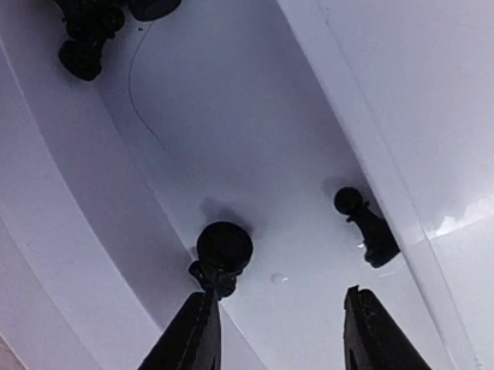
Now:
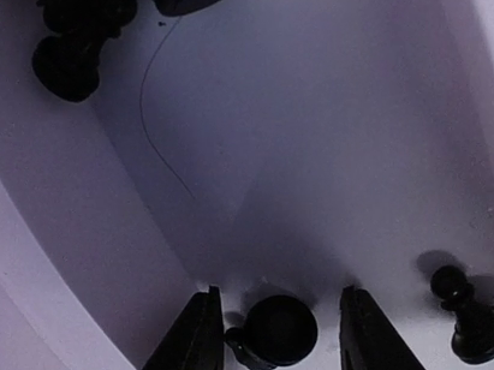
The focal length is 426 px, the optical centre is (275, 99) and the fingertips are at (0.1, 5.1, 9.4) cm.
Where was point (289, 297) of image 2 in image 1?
[232, 223]
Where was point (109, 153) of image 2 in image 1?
[109, 119]
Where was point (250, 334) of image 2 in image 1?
[203, 252]
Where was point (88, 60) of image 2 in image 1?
[95, 52]
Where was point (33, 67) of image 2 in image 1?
[59, 59]
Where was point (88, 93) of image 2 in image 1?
[95, 75]
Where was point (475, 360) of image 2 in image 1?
[379, 264]
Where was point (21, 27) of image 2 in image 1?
[51, 35]
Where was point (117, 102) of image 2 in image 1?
[113, 83]
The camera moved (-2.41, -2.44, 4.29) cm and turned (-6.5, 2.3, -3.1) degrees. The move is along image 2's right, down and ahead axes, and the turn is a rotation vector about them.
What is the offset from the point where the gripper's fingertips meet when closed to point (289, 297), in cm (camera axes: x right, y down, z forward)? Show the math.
In image 1: (232, 223)
Lens distortion: too large to triangulate
Estimated depth ~ 9.8 cm
Right of the camera ~ 0.4 cm
Down from the camera ~ 4.9 cm
Offset = (right, down, depth) - fingertips = (0.4, 4.9, 9.8) - (0.1, 5.1, 9.4) = (0.3, -0.2, 0.4) cm
Is that point where the fingertips would close? yes
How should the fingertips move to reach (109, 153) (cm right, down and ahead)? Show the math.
In image 1: (109, 119)
Lens distortion: large, but it mostly cancels out here
Without the rotation = (109, 119) rotated by (6.5, -2.3, 3.1) degrees = (89, 61)
Disparity in y = 61 - 153 = -92 px
Pixels from centre = 61 - 99 = -38 px
Depth = (focal length * move down - pixels from centre * move ahead) / disparity = (426 * (-2.44) - (-38) * 4.29) / (-92) = (-1039.44 - (-163.02)) / (-92) = -876.42 / (-92) = 9.5 cm
Right of the camera ~ -3.9 cm
Down from the camera ~ 1.3 cm
Offset = (right, down, depth) - fingertips = (-3.9, 1.3, 9.5) - (0.1, 5.1, 9.4) = (-4.0, -3.8, 0.1) cm
Is that point where the fingertips would close? no
